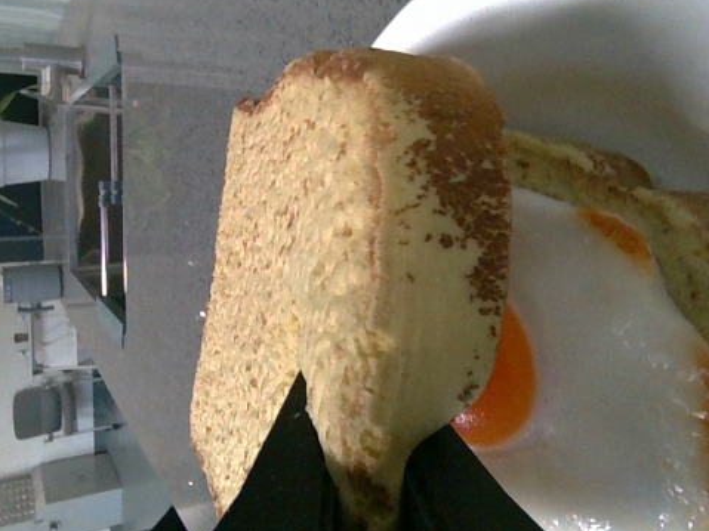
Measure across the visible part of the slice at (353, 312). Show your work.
Real span ≈ 5.5 cm
Opposite edges: (330, 475), (391, 52)
Span in the image = √((391 − 330)² + (475 − 52)²) = 427 px
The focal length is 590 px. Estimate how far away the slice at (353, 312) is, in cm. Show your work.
Depth = focal length × real span / span in the image = 590 × 5.5 / 427 = 7.6 cm
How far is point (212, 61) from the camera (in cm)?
41.0
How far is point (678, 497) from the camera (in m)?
0.102
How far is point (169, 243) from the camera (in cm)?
54.1
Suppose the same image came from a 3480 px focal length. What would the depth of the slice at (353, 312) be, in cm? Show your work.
Depth = focal length × real span / span in the image = 3480 × 5.5 / 427 = 44.8 cm
